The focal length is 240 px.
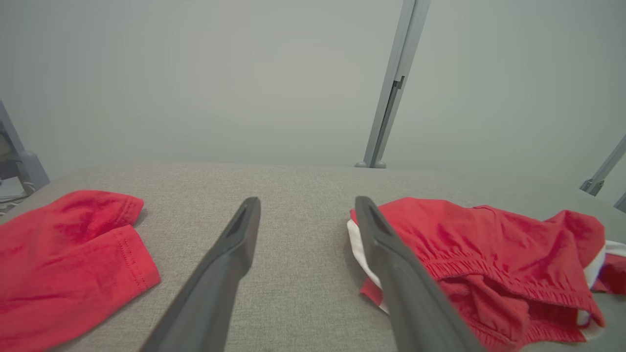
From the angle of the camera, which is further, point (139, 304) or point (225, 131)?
point (225, 131)

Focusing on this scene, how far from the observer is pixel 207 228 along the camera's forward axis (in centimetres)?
26.8

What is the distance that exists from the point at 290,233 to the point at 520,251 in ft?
0.770

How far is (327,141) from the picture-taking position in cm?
72.2

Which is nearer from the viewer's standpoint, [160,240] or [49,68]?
[160,240]

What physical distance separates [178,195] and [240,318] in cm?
20.1

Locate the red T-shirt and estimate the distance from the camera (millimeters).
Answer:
(63, 249), 183 millimeters

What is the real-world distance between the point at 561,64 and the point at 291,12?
2.639ft

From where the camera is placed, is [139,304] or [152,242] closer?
[139,304]

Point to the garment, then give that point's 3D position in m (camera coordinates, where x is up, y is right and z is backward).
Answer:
(489, 239), at (-0.051, 0.169, -0.223)

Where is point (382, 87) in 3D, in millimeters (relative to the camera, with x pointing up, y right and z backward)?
(272, 193, -658)

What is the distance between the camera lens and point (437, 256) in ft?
0.635

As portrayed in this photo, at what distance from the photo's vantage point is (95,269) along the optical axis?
0.593 feet

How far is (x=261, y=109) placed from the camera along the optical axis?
64.4 centimetres

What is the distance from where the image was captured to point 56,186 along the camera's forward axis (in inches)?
13.27

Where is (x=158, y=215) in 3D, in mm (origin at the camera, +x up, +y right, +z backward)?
(-35, -181, -279)

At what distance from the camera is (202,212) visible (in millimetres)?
290

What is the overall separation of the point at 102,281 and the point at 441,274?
0.262 metres

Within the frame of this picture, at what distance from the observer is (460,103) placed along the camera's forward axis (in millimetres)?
714
